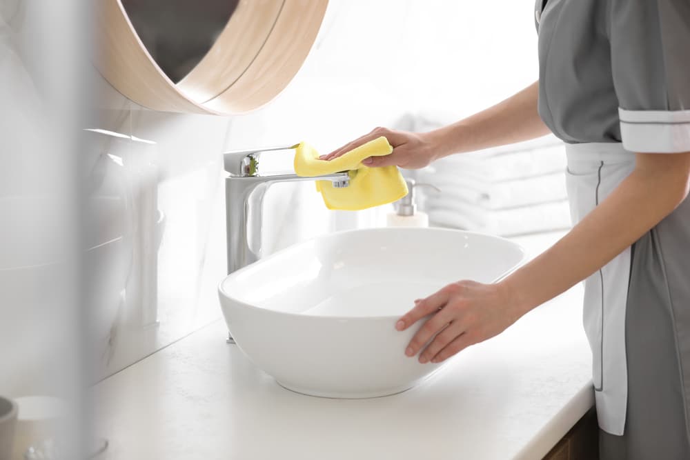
What's the depth of the soap dispenser in this frame? Give it in centimeters. Reply in plain English.
Answer: Estimated at 182 centimetres.
Can you measure the white vessel sink at (351, 305) to the soap dispenser at (409, 209)? Give it in centimeters. Reply in plain English.
Answer: Estimated: 37 centimetres.
Depth check: is the chrome faucet at (253, 203) in front of point (347, 123) from the camera's point of view?
Answer: Yep.
depth from camera for the yellow cleaning cloth
Give it in centimeters. Reply in plain English.
Answer: 143 centimetres.
Is the stack of towels further away from the camera than the white vessel sink?
Answer: Yep.
Estimate depth: point (681, 383). Give it in centimeters. Reply in plain English.
Answer: It's 121 centimetres away.
Tell me how far into the scene point (566, 389) sits, measured from the camera. Give it in centimeters. Reply in plain English.
Answer: I'd estimate 130 centimetres.
